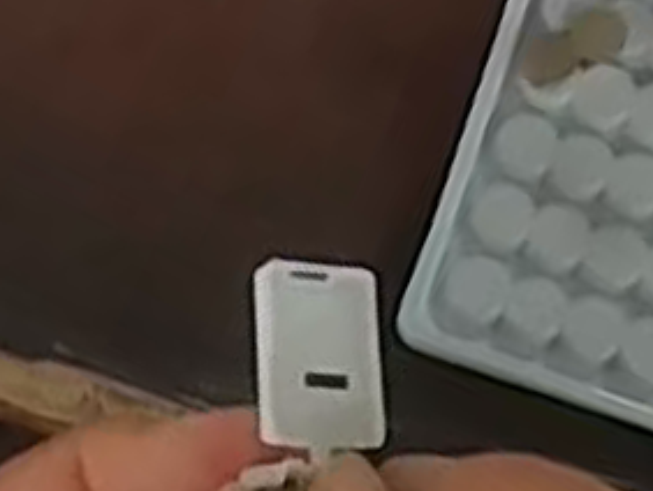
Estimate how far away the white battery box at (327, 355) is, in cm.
23.4
